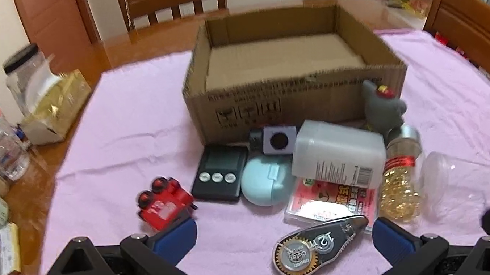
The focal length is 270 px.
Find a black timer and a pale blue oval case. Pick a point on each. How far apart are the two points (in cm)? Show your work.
Black timer: pixel (219, 171), depth ≈ 27.9 cm
Pale blue oval case: pixel (266, 184), depth ≈ 25.1 cm
Difference in the image plane ≈ 5.3 cm
Depth difference = 27.9 − 25.1 = 2.8 cm
Straight-line distance = √(difference in the image plane² + depth difference²) = √(5.3² + 2.8²) = 6.0 cm
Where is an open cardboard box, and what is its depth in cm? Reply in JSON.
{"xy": [288, 101], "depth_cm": 28.4}
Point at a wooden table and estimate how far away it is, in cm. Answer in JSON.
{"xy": [89, 64], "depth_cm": 50.7}
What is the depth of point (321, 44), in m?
0.44
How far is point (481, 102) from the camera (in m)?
0.35
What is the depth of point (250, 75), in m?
0.38
